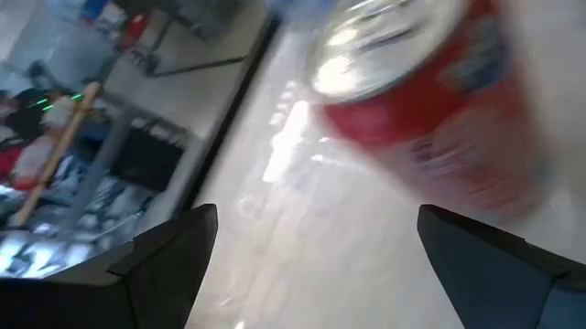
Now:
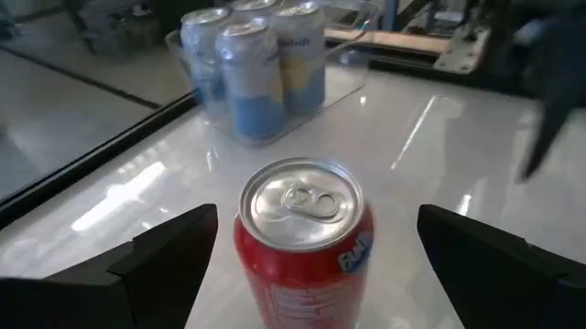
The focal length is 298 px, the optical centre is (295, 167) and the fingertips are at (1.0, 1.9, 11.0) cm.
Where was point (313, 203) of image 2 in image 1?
[384, 22]
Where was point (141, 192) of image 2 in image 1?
[302, 131]
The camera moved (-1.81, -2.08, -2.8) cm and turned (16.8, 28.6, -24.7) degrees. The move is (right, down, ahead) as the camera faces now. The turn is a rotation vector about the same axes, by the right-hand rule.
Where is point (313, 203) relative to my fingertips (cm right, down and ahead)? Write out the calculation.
In image 1: (384, 22)
Lens distortion: small
Without the rotation = (384, 22) rotated by (-16.8, -28.6, 24.7) degrees = (263, 136)
Parallax in y = 136 - 203 = -67 px
Pixels from centre = 136 - 167 = -31 px
Depth = (focal length · move down - pixels from centre · move ahead) / parallax = (298 · (-2.08) - (-31) · (-2.8)) / (-67) = (-619.84 - 86.8) / (-67) = -706.64 / (-67) = 10.5 cm
Right of the camera = (x - centre x) · depth / focal length = (313 - 295) · 10.5 / 298 = 0.6 cm
Down from the camera = (y - centre y) · depth / focal length = (203 - 167) · 10.5 / 298 = 1.3 cm
Offset = (right, down, depth) - fingertips = (0.6, 1.3, 10.5) - (1.0, 1.9, 11.0) = (-0.4, -0.6, -0.5) cm
Between the fingers? yes
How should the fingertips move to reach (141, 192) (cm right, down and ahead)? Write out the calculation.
In image 1: (302, 131)
Lens distortion: small
Without the rotation = (302, 131) rotated by (-16.8, -28.6, 24.7) degrees = (142, 191)
Parallax in x = 142 - 141 = 1 px, too small to triangulate
Estimated depth ≈ 31.3 cm
Right of the camera = (x - centre x) · depth / focal length = (141 - 295) · 31.3 / 298 = -16.2 cm
Down from the camera = (y - centre y) · depth / focal length = (192 - 167) · 31.3 / 298 = 2.6 cm
Offset = (right, down, depth) - fingertips = (-16.2, 2.6, 31.3) - (1.0, 1.9, 11.0) = (-17.2, 0.7, 20.3) cm
Between the fingers? no
